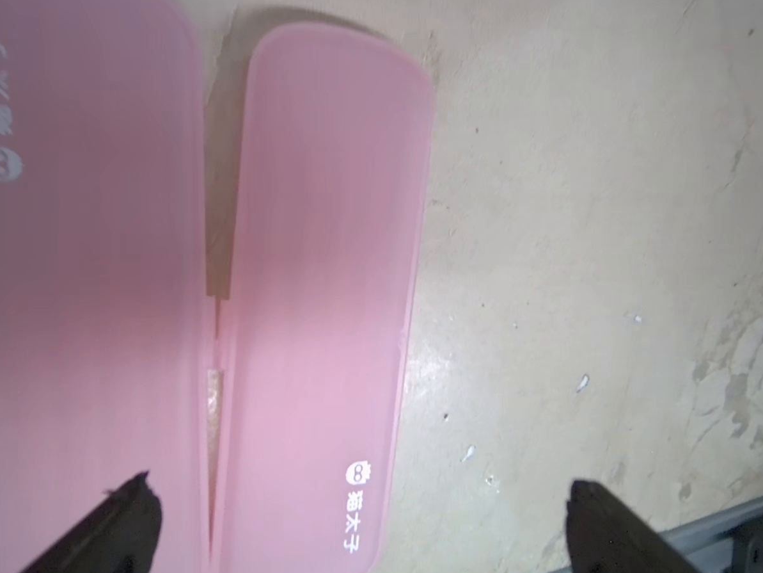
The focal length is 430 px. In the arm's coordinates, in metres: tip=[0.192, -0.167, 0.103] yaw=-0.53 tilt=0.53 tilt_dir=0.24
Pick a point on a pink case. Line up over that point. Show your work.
Pink case: pixel (316, 313)
Spot straight below the gripper: (295, 379)
Gap right in the image ≈ 0.009 m
Gap up in the image ≈ 0.023 m
Image right, in the arm's axes = (cos(yaw), sin(yaw)) = (cos(-0.53), sin(-0.53)) = (0.863, -0.506)
Image up, in the arm's axes = (-sin(yaw), cos(yaw)) = (0.506, 0.863)
Move = gap right × image right + gap up × image up = 0.009 × (0.863, -0.506) + 0.023 × (0.506, 0.863) = (0.019, 0.015) m
Target = tip + move = (0.192, -0.167) + (0.019, 0.015) = (0.211, -0.152) m
Length of the move = √(0.019² + 0.015²) = 0.024 m
Lined up before moving (within 0.02 m)? 0.024 ≥ 0.02, so no
